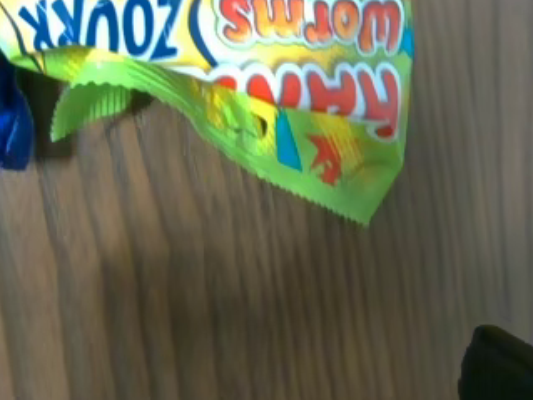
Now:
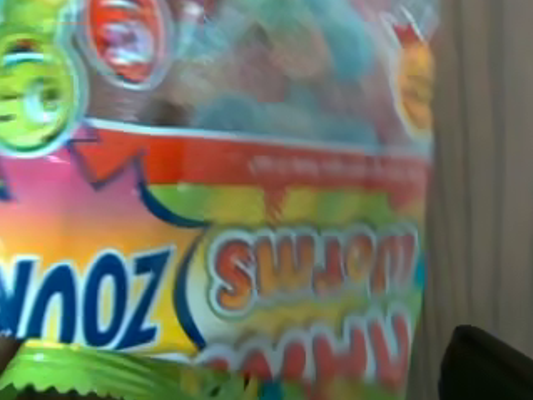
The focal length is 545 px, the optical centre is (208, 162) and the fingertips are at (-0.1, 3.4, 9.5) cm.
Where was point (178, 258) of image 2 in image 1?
out of view
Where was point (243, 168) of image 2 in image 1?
out of view
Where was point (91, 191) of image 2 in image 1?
out of view
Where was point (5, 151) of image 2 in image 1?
out of view
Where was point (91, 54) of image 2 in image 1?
out of view
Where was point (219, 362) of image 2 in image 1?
[229, 79]
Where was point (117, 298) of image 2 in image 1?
[146, 23]
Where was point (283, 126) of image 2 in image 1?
out of view
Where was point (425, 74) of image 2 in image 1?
out of view
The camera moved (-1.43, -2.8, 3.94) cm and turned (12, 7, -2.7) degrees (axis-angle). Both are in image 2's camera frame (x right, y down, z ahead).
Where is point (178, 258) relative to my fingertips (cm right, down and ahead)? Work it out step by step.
Same point in image 1: out of view, so can't triangulate
Depth: about 9.2 cm
Right of the camera = (x - centre x) * depth / focal length = (178 - 208) * 9.2 / 545 = -0.5 cm
Down from the camera = (y - centre y) * depth / focal length = (258 - 162) * 9.2 / 545 = 1.6 cm
From the fingertips = (right, down, depth) - fingertips = (-0.5, 1.6, 9.2) - (-0.1, 3.4, 9.5) = (-0.4, -1.8, -0.3) cm
Is that point where the fingertips would close? maybe
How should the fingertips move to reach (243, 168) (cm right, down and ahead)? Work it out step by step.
Same point in image 1: out of view, so can't triangulate
Depth: about 10.1 cm
Right of the camera = (x - centre x) * depth / focal length = (243 - 208) * 10.1 / 545 = 0.6 cm
Down from the camera = (y - centre y) * depth / focal length = (168 - 162) * 10.1 / 545 = 0.1 cm
From the fingertips = (right, down, depth) - fingertips = (0.6, 0.1, 10.1) - (-0.1, 3.4, 9.5) = (0.7, -3.3, 0.6) cm
Is that point where the fingertips would close? no
